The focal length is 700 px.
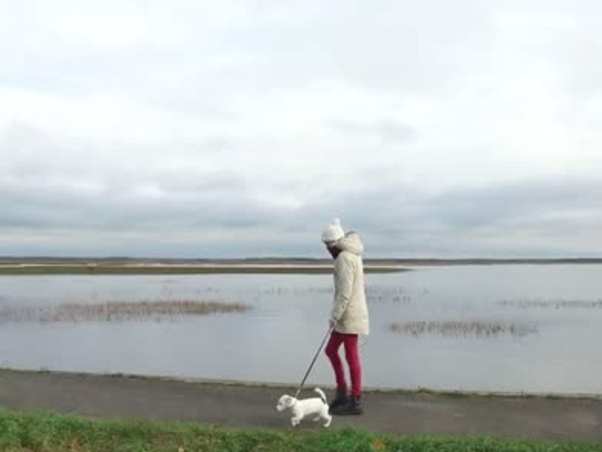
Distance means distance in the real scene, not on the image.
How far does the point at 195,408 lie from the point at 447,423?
9.08 feet

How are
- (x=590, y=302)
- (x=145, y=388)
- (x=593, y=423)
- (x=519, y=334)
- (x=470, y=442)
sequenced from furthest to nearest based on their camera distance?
(x=590, y=302), (x=519, y=334), (x=145, y=388), (x=593, y=423), (x=470, y=442)

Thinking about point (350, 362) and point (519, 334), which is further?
point (519, 334)

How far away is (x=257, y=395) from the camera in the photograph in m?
8.54

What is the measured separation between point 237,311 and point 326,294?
541 inches

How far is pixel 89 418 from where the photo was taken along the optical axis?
699 centimetres

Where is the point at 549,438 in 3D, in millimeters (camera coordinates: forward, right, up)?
(6453, 2315, -1987)

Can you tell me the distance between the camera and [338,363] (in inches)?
307

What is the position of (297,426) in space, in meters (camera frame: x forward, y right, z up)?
(6.98, -0.04, -2.01)

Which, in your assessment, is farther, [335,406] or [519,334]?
[519,334]

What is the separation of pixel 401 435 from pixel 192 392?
3308mm

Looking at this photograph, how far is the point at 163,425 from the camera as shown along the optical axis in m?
6.53

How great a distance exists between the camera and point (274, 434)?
6250 millimetres

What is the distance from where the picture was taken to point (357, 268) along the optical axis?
7.40 metres

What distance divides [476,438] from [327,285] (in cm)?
5218

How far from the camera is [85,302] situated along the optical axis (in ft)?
124

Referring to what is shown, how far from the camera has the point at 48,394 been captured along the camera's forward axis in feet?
28.6

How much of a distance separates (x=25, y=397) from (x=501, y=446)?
571 cm

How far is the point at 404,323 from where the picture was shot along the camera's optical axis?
27.3 metres

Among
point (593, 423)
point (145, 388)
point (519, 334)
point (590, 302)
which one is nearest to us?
point (593, 423)

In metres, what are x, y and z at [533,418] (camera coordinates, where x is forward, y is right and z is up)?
(7.23, 2.43, -2.02)

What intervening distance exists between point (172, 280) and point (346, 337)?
62.1 metres

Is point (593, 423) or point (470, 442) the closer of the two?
point (470, 442)
